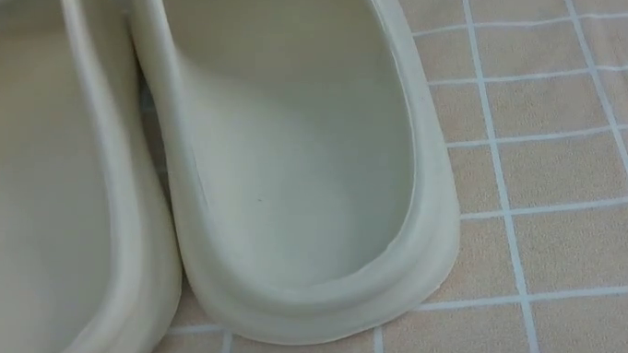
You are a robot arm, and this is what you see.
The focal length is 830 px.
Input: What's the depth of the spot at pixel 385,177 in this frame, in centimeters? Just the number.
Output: 28.2
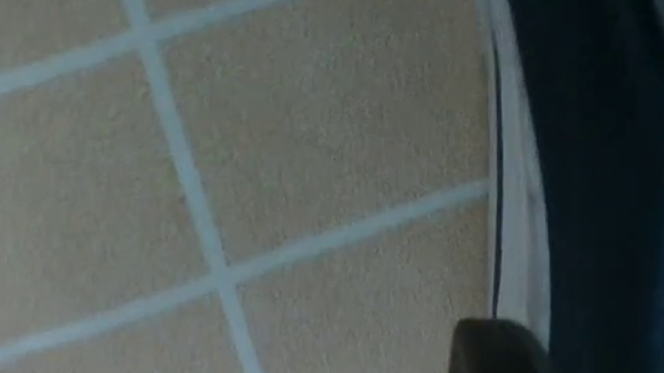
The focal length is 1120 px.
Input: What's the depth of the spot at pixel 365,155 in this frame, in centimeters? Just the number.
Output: 16.7
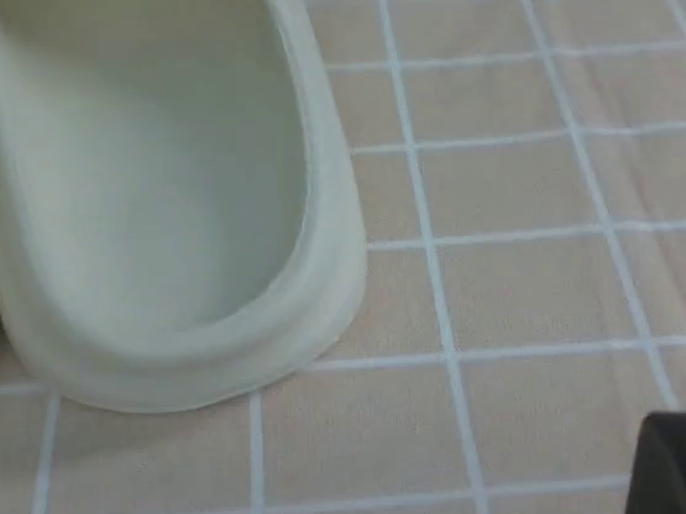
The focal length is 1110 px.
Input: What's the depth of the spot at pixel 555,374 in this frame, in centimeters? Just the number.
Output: 26.6
